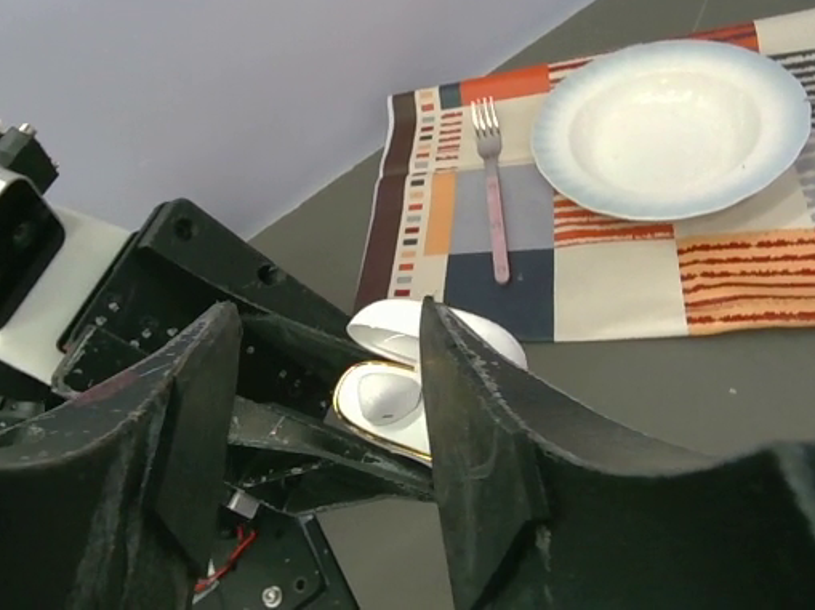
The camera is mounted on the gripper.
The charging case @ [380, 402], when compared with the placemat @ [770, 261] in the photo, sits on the left.
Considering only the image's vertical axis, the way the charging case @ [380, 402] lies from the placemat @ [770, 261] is down.
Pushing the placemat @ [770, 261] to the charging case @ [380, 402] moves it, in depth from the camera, closer
